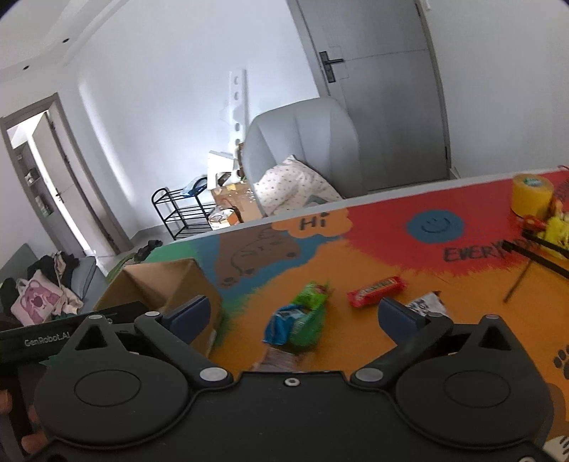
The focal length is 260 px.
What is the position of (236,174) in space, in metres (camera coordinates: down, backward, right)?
(-0.443, -1.893, -0.408)

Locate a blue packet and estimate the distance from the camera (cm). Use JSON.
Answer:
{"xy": [279, 325], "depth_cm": 27.9}

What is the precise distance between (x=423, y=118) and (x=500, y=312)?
5.791 feet

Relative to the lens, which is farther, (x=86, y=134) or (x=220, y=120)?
(x=86, y=134)

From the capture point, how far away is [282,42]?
144.5cm

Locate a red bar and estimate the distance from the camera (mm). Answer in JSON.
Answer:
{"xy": [376, 291], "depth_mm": 282}

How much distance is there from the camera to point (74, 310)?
1.125 m

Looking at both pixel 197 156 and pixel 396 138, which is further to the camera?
pixel 197 156

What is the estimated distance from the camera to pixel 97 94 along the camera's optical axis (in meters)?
1.784

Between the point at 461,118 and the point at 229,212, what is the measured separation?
1.673 meters

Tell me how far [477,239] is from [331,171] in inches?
28.78

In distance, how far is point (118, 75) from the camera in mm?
1665

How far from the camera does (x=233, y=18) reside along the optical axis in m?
1.361

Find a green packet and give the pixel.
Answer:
(309, 313)

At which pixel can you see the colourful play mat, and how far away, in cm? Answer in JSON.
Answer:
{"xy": [373, 256], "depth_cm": 36.1}

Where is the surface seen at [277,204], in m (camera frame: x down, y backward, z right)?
(-0.111, -0.963, -0.055)

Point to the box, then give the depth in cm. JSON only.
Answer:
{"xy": [166, 284], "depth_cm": 34.3}

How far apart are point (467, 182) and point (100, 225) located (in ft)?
10.560

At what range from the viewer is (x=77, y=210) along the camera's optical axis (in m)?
2.382

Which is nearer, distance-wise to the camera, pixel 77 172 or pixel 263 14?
pixel 263 14

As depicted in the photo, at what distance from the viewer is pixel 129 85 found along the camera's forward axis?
67.90 inches

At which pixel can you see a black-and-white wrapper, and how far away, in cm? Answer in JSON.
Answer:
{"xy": [425, 302], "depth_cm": 23.4}

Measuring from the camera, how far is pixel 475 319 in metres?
0.222
